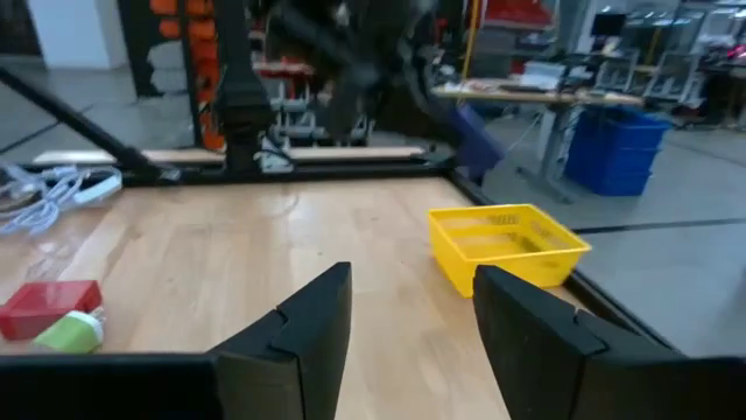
For the jaws to point directly at the red plug block, the camera frame direction is down.
Measured against the claw, the red plug block lies left.
To be level with the red plug block, the gripper must still advance 17.3 centimeters.
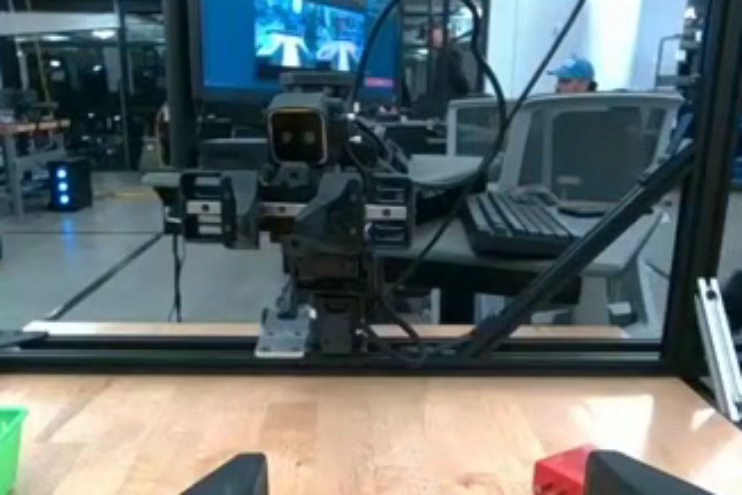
For the jaws to point directly at the red block seen at x=559, y=477, the camera frame direction is down.
Measured against the claw, the red block seen at x=559, y=477 lies right.
To be level with the red block seen at x=559, y=477, the gripper must still advance 36.3 centimeters.
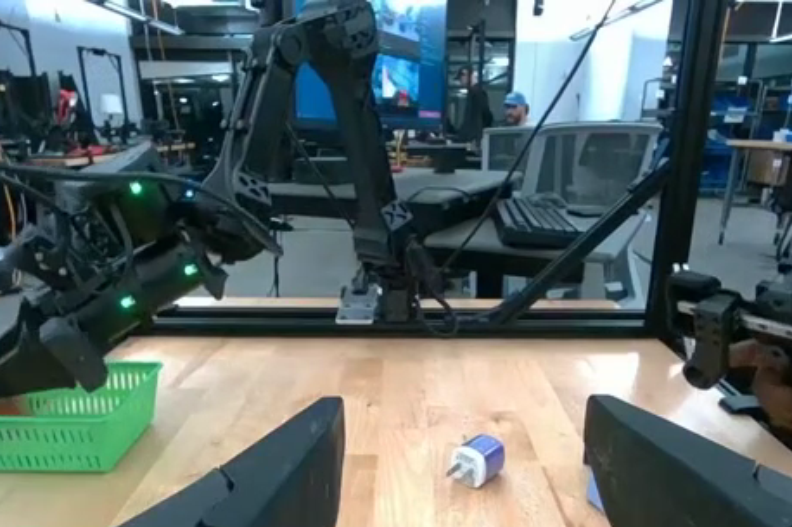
For the jaws to point directly at the green basket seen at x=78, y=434, the camera frame direction is down.
Measured against the claw, the green basket lies left.
To be level with the green basket, the gripper must still advance 27.7 centimeters.
